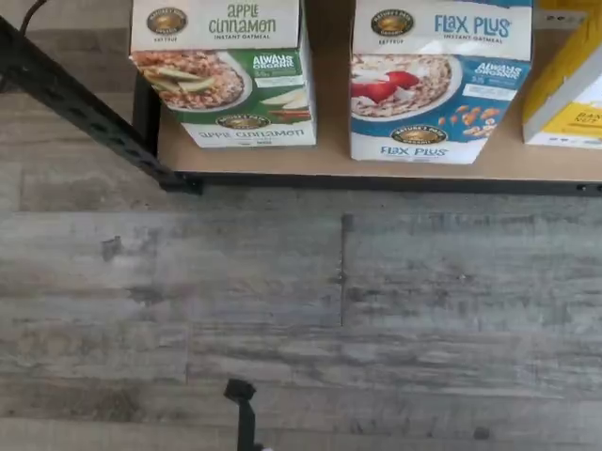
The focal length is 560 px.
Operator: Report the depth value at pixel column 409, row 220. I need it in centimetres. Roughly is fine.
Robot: About 66 centimetres from the camera.
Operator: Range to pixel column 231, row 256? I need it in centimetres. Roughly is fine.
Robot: Roughly 67 centimetres from the viewpoint.
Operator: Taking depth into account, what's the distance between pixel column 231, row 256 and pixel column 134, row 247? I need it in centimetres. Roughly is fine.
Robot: My estimate is 12 centimetres.
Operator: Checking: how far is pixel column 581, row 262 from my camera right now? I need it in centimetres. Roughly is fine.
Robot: 64 centimetres.
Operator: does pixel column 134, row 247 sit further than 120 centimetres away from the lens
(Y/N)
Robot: N
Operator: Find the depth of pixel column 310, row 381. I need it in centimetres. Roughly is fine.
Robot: The depth is 64 centimetres.
